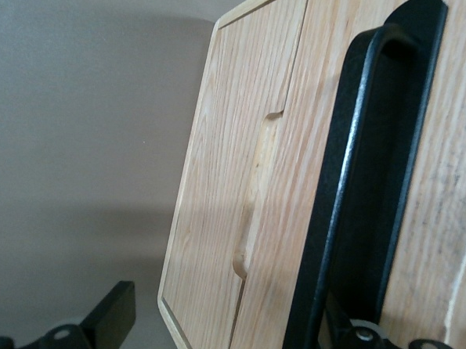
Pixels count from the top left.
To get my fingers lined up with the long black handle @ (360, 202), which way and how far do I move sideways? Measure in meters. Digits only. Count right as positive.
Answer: 0.062
